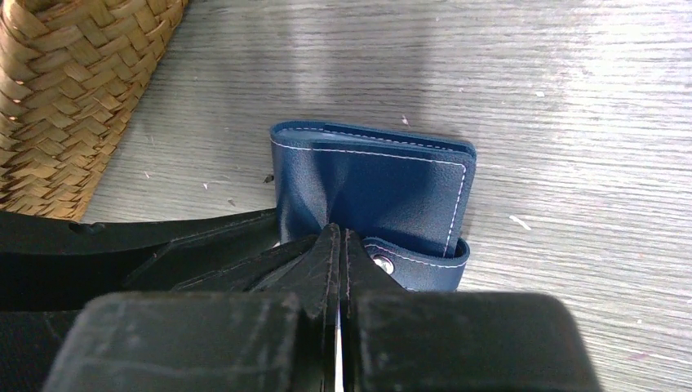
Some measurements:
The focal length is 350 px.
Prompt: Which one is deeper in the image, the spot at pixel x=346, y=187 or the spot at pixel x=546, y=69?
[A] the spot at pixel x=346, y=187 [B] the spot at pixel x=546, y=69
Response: A

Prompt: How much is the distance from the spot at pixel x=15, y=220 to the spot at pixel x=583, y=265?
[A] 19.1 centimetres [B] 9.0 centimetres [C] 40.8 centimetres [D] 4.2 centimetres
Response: A

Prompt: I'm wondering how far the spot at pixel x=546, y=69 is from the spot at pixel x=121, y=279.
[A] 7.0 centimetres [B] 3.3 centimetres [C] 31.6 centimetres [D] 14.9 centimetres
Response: D

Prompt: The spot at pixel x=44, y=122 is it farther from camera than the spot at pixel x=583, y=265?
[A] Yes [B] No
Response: B

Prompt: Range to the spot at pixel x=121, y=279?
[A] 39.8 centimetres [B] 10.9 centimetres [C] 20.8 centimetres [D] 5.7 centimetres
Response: B

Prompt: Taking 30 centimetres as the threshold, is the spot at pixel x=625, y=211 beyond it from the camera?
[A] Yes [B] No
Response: B

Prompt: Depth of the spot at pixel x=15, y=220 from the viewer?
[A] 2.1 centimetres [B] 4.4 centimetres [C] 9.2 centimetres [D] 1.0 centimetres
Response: C

